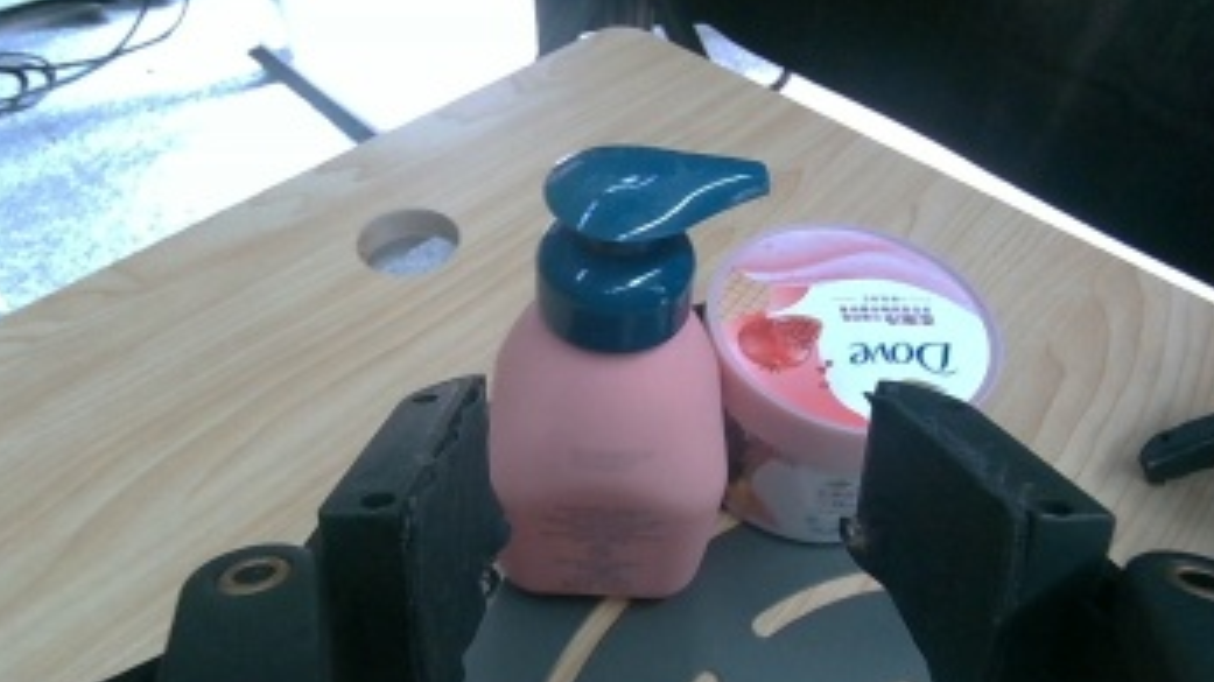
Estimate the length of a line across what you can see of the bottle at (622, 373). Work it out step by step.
Actual span ≈ 6.0 cm
Edge pixels: (496, 356), (718, 387)
Span in pixels = √((718 - 496)² + (387 - 356)²) = 224 px
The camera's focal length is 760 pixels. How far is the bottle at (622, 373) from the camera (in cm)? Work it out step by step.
Depth = focal length · actual span / span in pixels = 760 · 6.0 / 224 = 20.4 cm
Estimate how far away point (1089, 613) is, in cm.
7.3
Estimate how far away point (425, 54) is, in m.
1.625
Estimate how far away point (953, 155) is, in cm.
124.2
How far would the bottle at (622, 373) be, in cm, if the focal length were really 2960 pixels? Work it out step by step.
Depth = focal length · actual span / span in pixels = 2960 · 6.0 / 224 = 79.3 cm
